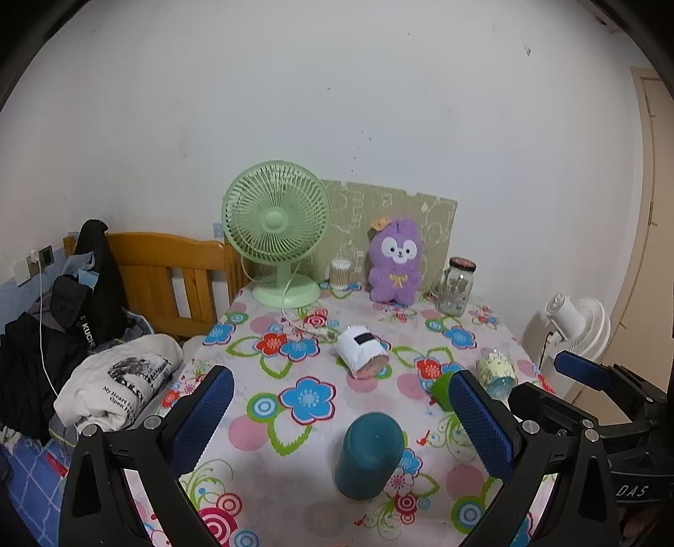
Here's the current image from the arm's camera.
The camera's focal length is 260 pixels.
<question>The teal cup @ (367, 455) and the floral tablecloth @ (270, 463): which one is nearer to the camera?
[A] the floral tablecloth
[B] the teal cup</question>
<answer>[B] the teal cup</answer>
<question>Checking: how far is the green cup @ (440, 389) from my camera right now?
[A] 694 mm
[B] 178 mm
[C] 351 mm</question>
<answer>[C] 351 mm</answer>
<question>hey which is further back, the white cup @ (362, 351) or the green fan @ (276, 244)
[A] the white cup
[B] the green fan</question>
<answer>[B] the green fan</answer>
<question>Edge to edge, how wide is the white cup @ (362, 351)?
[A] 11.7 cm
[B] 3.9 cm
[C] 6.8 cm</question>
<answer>[C] 6.8 cm</answer>
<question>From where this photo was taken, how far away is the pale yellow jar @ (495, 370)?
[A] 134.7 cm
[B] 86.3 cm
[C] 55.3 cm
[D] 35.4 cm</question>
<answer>[D] 35.4 cm</answer>
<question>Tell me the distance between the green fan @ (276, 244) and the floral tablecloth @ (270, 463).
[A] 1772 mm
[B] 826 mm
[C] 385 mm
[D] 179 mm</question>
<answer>[C] 385 mm</answer>
